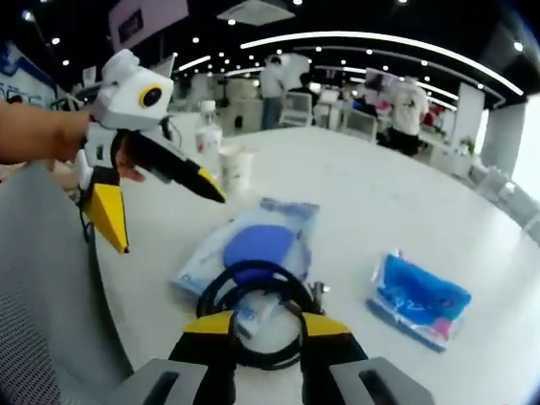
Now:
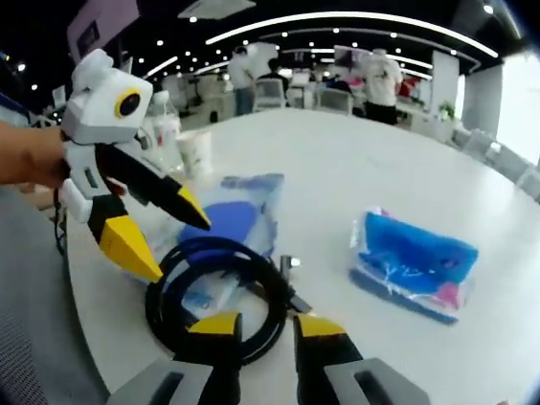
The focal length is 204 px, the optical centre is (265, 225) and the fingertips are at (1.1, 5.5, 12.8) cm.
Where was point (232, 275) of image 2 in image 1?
[273, 294]
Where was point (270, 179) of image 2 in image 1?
[306, 208]
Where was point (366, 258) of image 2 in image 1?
[382, 293]
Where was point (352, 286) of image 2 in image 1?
[368, 313]
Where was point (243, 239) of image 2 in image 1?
[280, 261]
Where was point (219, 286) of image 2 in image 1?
[262, 303]
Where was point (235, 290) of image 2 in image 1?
[275, 307]
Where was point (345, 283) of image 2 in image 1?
[362, 310]
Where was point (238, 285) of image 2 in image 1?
[279, 303]
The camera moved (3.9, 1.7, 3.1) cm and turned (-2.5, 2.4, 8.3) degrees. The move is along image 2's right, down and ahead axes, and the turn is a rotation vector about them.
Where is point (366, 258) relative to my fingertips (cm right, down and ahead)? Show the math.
In image 1: (382, 293)
Lens distortion: too large to triangulate
Depth ~ 16.8 cm
Right of the camera ~ 9.2 cm
Down from the camera ~ 3.0 cm
From the fingertips = (right, down, depth) - fingertips = (9.2, 3.0, 16.8) - (1.1, 5.5, 12.8) = (8.1, -2.5, 4.0) cm
Between the fingers? no
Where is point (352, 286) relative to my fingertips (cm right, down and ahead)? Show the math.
In image 1: (368, 313)
Lens distortion: too large to triangulate
Depth ~ 16.7 cm
Right of the camera ~ 7.9 cm
Down from the camera ~ 5.5 cm
From the fingertips = (right, down, depth) - fingertips = (7.9, 5.5, 16.7) - (1.1, 5.5, 12.8) = (6.8, 0.0, 3.9) cm
Between the fingers? no
